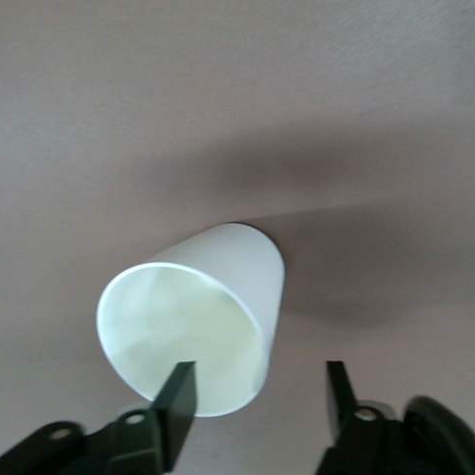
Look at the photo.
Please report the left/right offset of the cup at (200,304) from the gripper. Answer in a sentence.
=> To line the gripper up with the cup at (200,304), it needs to move 0.038 meters to the left.
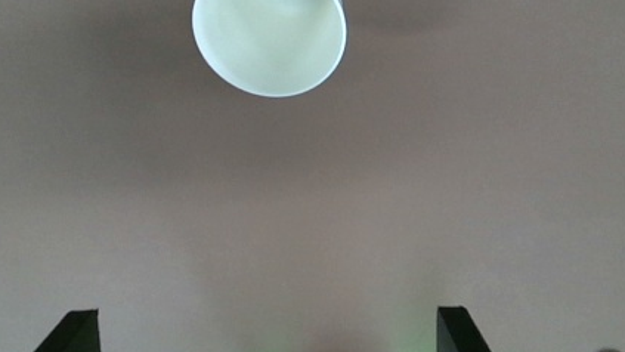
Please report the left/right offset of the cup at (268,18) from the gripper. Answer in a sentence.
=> To line the gripper up with the cup at (268,18), it needs to move 0.011 meters to the left.
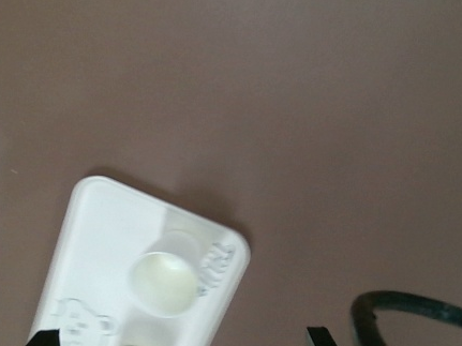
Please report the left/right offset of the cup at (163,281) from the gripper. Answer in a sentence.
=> To line the gripper up with the cup at (163,281), it needs to move 0.039 meters to the left.
